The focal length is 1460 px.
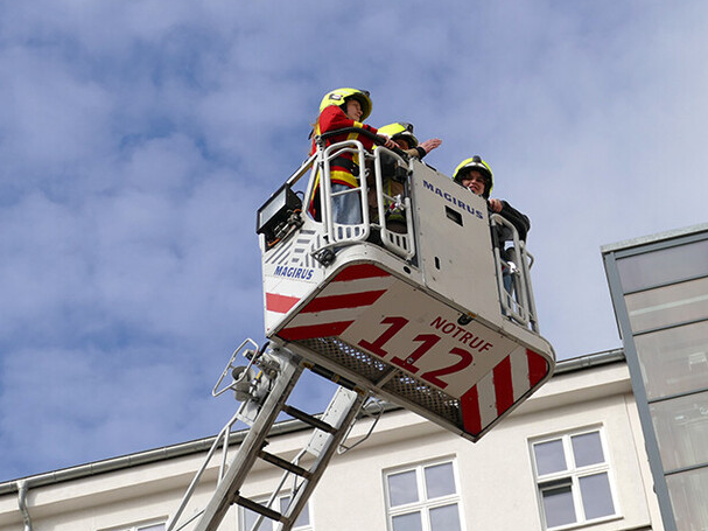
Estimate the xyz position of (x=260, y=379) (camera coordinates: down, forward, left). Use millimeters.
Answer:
(825, 10563, 672)

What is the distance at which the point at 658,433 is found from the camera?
17.8m

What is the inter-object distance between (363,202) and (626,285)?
32.7 feet

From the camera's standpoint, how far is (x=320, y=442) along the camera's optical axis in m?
11.5

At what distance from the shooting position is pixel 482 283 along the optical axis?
10.5 m

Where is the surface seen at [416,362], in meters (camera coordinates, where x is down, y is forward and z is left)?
(0.69, 10.37, -0.45)

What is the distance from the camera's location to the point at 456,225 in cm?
1062

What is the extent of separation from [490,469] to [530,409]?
1.01 metres

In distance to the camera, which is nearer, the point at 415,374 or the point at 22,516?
the point at 415,374

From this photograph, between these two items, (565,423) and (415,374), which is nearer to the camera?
(415,374)

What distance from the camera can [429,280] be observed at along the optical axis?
10002 mm

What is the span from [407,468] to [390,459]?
266mm

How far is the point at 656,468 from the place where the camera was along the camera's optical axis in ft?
57.2

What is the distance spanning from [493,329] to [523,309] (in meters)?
0.82

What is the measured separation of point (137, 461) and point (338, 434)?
29.6 ft

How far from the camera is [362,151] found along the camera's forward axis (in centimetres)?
1033

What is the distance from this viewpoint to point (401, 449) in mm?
19280

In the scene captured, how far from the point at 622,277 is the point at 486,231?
8.83 metres

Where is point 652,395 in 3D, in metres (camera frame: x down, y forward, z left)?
(1.63, 18.16, -3.76)

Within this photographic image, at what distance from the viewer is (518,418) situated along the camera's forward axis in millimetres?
19199

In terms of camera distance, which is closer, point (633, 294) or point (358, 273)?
point (358, 273)
